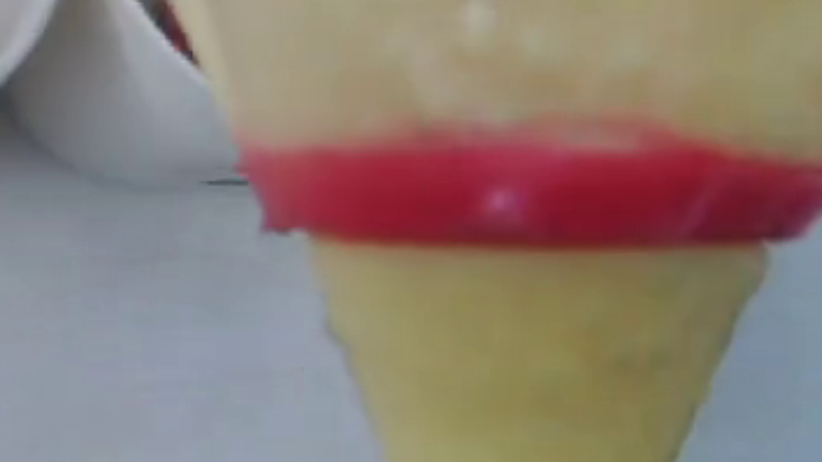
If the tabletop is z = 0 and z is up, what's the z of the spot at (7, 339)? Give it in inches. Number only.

0.0

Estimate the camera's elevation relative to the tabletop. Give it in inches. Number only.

14.5

